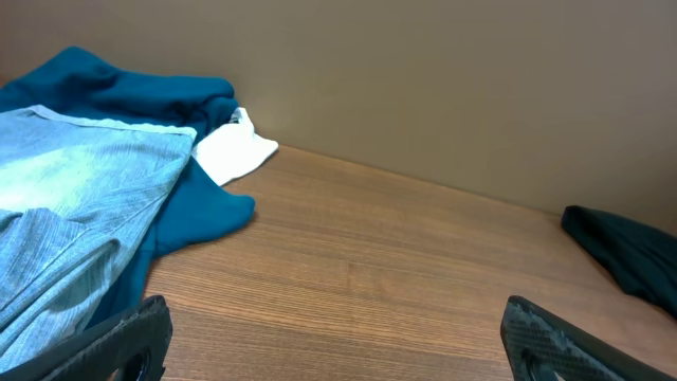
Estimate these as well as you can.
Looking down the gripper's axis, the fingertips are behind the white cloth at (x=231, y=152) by 39.9 centimeters.
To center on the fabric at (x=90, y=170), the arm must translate left.
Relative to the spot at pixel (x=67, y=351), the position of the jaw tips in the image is higher.
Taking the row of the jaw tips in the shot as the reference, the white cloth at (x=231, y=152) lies above it.
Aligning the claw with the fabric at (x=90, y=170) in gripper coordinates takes 24.4 centimeters left and 5.6 centimeters down.
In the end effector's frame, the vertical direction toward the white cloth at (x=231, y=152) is down.
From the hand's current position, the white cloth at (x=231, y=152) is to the left.
